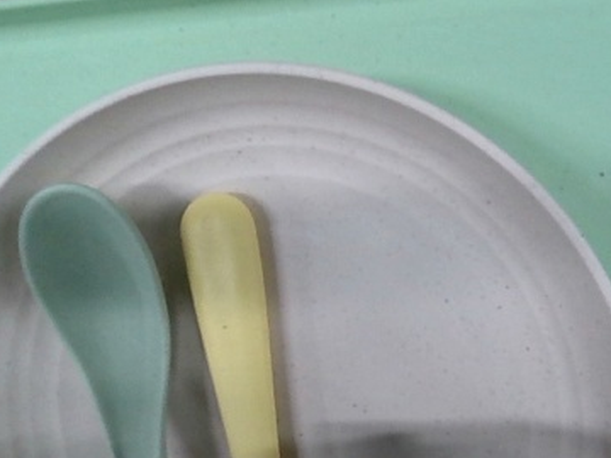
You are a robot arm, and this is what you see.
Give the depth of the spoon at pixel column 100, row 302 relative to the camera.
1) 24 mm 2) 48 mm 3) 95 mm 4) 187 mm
4
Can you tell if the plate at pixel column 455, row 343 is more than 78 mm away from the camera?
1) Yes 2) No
1
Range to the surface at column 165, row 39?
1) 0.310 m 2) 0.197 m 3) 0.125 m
2
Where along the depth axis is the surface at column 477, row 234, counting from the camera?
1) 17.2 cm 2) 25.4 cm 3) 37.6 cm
1
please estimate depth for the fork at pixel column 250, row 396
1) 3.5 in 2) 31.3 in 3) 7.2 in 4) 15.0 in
3
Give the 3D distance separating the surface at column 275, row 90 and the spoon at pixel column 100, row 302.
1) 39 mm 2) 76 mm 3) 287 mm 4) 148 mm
2
